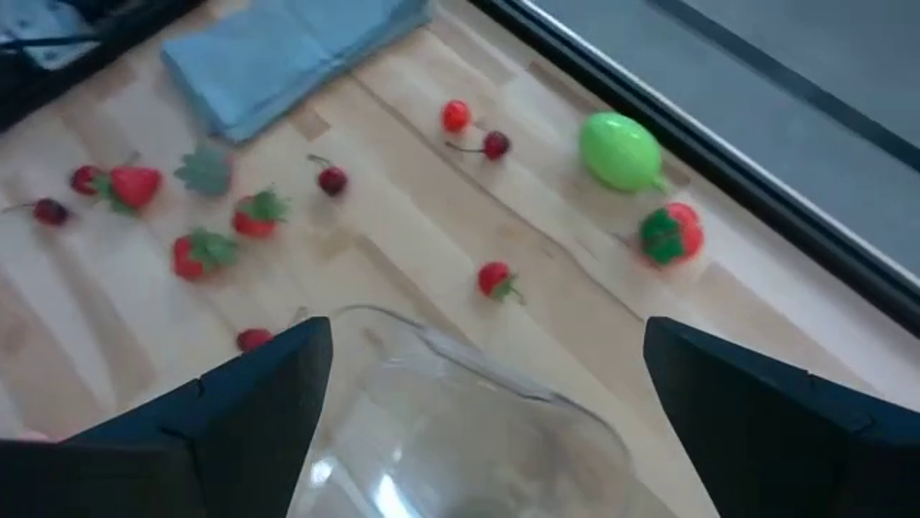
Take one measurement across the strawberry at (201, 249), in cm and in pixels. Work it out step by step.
True size ≈ 3.4 cm
Opposite edges: (192, 229), (211, 271)
Apparent size = √((211 - 192)² + (271 - 229)²) = 46 px
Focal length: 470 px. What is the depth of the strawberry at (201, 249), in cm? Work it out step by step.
Distance from the camera = focal length · true size / apparent size = 470 · 3.4 / 46 = 34.7 cm
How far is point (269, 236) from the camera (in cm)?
36.9
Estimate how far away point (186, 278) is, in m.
0.359
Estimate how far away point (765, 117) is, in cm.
140.3
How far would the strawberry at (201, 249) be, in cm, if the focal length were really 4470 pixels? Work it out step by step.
Distance from the camera = focal length · true size / apparent size = 4470 · 3.4 / 46 = 330.4 cm
